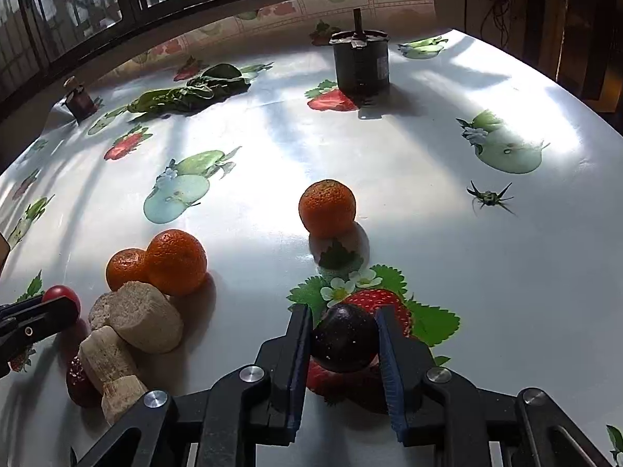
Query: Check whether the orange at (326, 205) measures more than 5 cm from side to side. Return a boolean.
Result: False
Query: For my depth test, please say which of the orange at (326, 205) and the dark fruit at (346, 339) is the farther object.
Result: The orange
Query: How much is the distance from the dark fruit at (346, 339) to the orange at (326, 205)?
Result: 3.1 in
